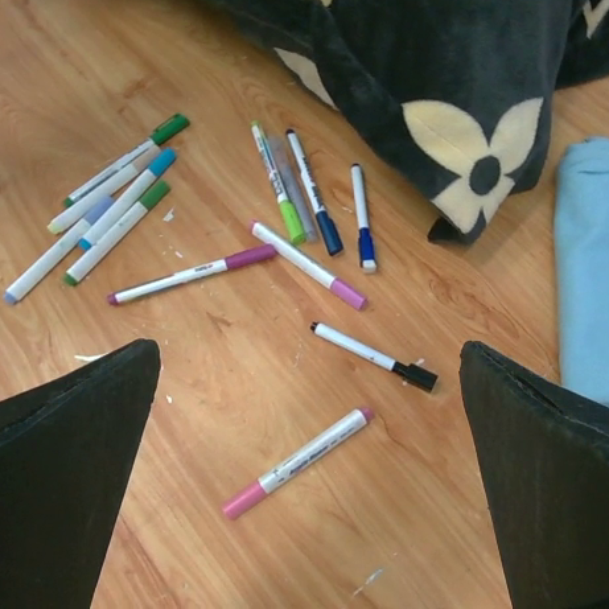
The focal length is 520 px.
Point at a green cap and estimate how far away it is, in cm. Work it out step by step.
Position in the image: (179, 120)
Endpoints: (152, 140), (185, 117)
Size in pixels = √((185 − 152)² + (140 − 117)²) = 40 px
Physical size ≈ 4.0 cm
Depth = focal length × physical size / size in pixels = 520 × 4.0 / 40 = 52.0 cm
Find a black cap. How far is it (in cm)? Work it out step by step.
Position in the image: (414, 374)
Endpoints: (394, 365), (433, 384)
Size in pixels = √((433 − 394)² + (384 − 365)²) = 43 px
Physical size ≈ 3.2 cm
Depth = focal length × physical size / size in pixels = 520 × 3.2 / 43 = 38.7 cm
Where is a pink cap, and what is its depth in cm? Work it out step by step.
Position in the image: (251, 496)
Endpoints: (225, 514), (262, 487)
Size in pixels = √((262 − 225)² + (514 − 487)²) = 46 px
Physical size ≈ 3.1 cm
Depth = focal length × physical size / size in pixels = 520 × 3.1 / 46 = 35.0 cm
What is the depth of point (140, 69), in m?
0.541
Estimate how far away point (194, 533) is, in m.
0.349
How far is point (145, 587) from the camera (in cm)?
33.6
